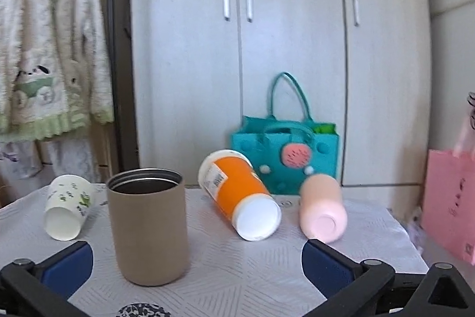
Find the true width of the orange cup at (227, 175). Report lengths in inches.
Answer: 2.5 inches
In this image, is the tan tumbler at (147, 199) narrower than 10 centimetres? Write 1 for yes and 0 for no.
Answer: 1
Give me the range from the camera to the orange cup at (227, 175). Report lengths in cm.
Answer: 43.1 centimetres
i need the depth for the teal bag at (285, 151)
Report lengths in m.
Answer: 0.820 metres
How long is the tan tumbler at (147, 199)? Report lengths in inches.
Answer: 4.6 inches
